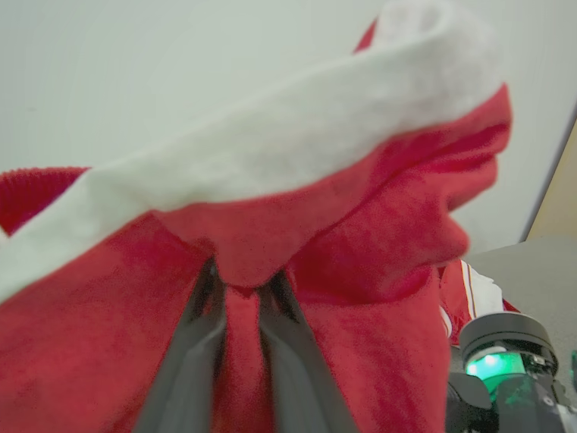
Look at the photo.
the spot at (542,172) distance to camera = 140.3 cm
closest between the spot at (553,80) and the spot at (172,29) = the spot at (172,29)
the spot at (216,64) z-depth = 63.8 cm
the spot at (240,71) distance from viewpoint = 66.9 cm
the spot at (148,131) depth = 60.2 cm
